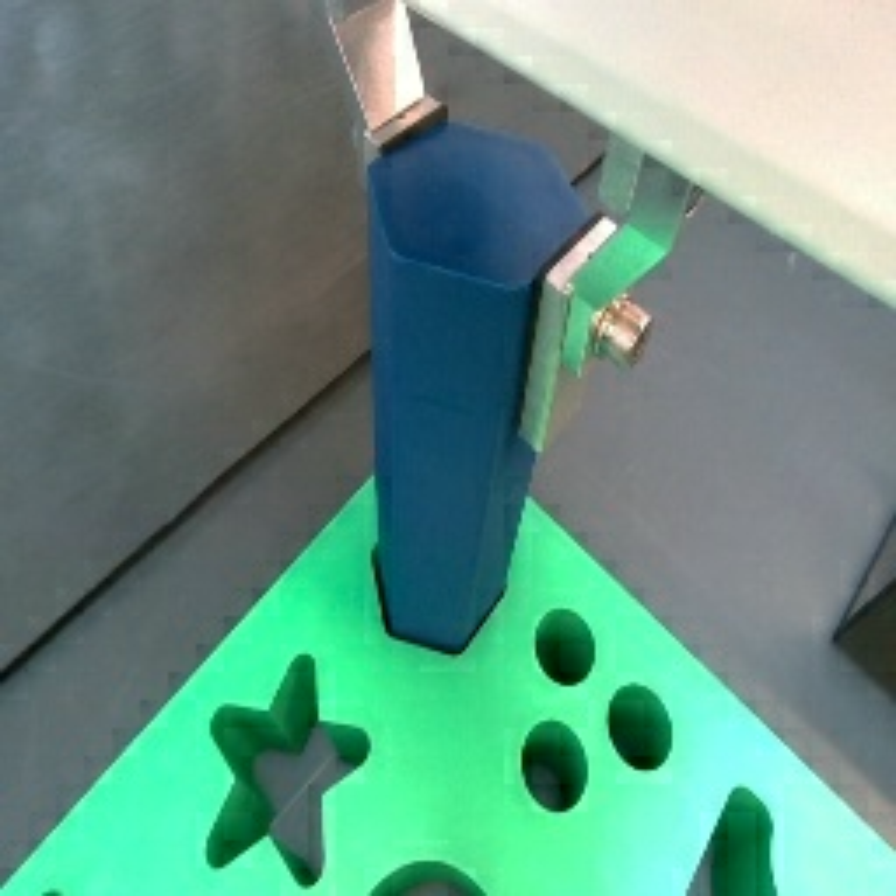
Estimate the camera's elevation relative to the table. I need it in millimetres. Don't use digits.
two hundred forty millimetres
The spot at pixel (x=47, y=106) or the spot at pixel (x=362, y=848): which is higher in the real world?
the spot at pixel (x=47, y=106)
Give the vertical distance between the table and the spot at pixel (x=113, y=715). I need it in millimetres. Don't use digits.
zero millimetres
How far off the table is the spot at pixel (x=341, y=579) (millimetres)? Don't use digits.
forty-eight millimetres
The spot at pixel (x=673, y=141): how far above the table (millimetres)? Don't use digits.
one hundred ninety-eight millimetres
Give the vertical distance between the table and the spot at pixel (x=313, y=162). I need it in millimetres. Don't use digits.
seventy millimetres
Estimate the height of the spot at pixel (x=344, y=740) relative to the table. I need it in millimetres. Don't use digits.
thirty-seven millimetres
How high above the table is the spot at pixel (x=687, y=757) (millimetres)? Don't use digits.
forty-eight millimetres
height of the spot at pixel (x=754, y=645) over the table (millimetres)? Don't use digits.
zero millimetres
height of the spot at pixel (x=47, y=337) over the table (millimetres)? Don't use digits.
seventy-one millimetres
